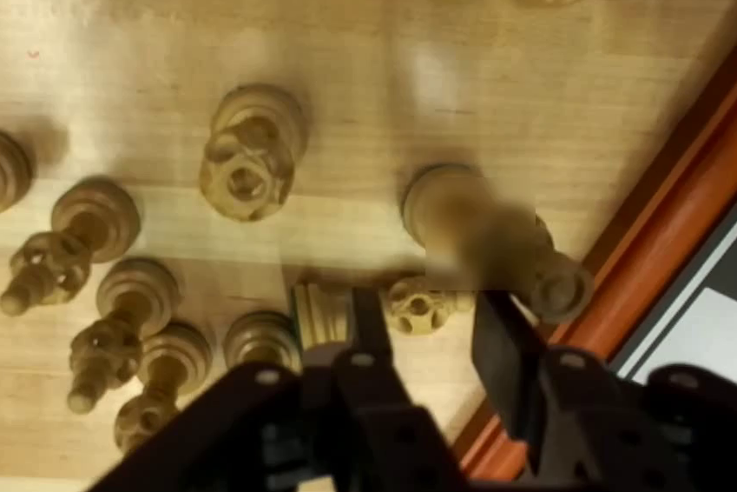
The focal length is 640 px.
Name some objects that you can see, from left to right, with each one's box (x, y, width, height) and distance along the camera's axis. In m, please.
1. wooden chess piece: [67, 259, 114, 155]; 0.217 m
2. wooden chess piece: [114, 322, 99, 132]; 0.227 m
3. wooden chess piece: [200, 84, 108, 138]; 0.157 m
4. wooden chess piece: [223, 311, 78, 61]; 0.227 m
5. wooden chess piece: [291, 283, 60, 69]; 0.207 m
6. wooden chess piece: [383, 276, 91, 60]; 0.214 m
7. wooden chess piece: [402, 165, 190, 158]; 0.194 m

